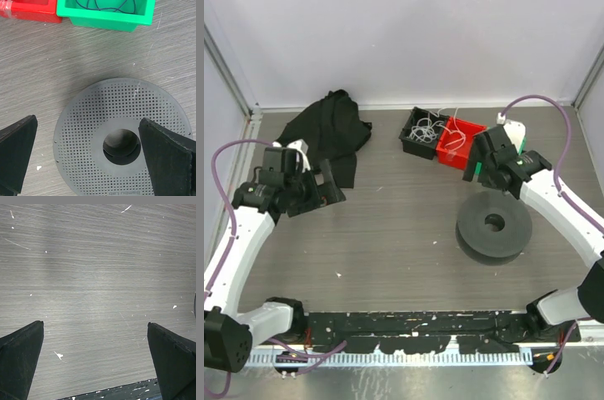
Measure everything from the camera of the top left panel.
The approach depth from the fingertips to the spool at (88, 119) is about 6 cm.
The gap from the gripper tips to the green bin at (105, 14) is around 14 cm.
The distance from the fingertips to the red bin at (13, 8) is 18 cm.
